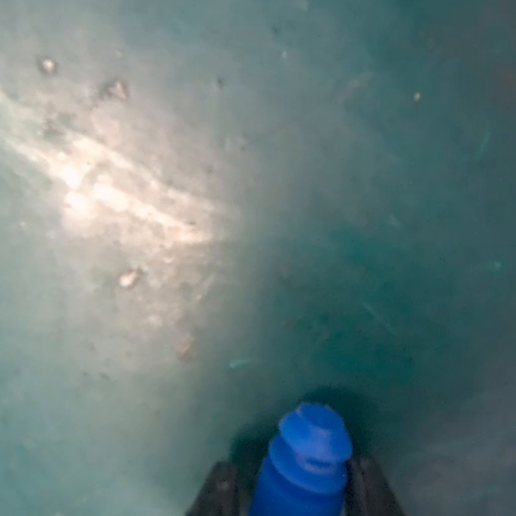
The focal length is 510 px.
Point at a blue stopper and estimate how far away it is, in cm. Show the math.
Position in the image: (298, 501)
Opposite edges: (259, 472), (343, 495)
Size in pixels = √((343 - 259)² + (495 - 472)²) = 87 px
True size ≈ 1.4 cm
Depth = focal length · true size / size in pixels = 510 · 1.4 / 87 = 8.2 cm
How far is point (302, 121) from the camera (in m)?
0.083
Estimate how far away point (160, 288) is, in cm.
9.1
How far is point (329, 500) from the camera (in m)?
0.085
